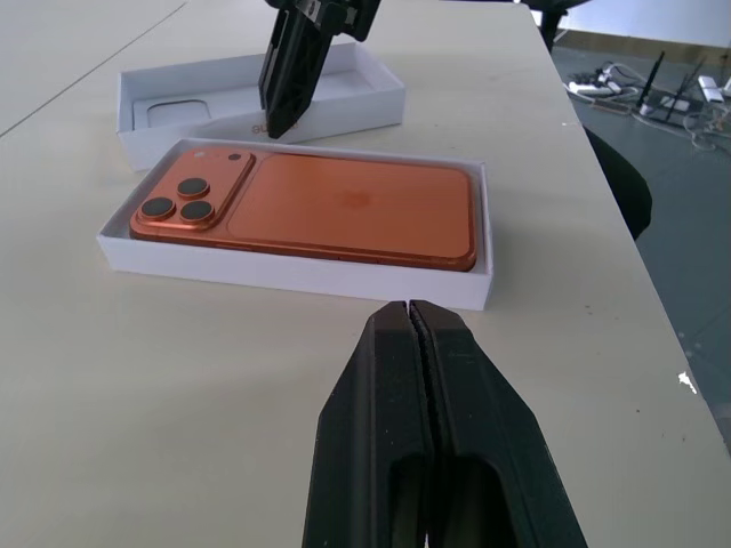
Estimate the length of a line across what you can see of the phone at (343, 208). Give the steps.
Physical size: about 15.3 cm
Edge pixels: (151, 190), (474, 221)
Size in the image = sqrt((474 - 151)^2 + (221 - 190)^2) = 324 px
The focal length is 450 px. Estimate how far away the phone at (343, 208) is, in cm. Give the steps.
Distance from the camera = focal length * physical size / size in the image = 450 * 15.3 / 324 = 21.2 cm
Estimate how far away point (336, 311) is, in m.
0.195
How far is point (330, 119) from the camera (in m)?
0.290
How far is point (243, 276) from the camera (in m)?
0.202
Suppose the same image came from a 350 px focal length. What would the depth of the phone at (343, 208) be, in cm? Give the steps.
Distance from the camera = focal length * physical size / size in the image = 350 * 15.3 / 324 = 16.5 cm
